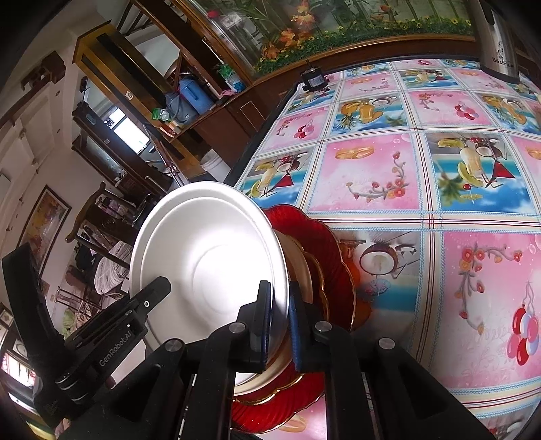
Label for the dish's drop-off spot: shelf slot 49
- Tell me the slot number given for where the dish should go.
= The dish should go in slot 49.
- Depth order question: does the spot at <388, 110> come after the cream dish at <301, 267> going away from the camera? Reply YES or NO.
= YES
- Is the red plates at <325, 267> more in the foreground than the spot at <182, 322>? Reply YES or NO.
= YES
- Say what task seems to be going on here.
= Handling dishes at a table.
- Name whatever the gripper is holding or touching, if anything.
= A white dish.
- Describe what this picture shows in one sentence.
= A black gripper is at a white dish beside red and cream dishes on a table with a colourful checked cover, with a room visible in the background.
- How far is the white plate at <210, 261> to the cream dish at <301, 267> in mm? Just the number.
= 89
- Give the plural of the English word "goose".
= The plural of "goose" is "geese".
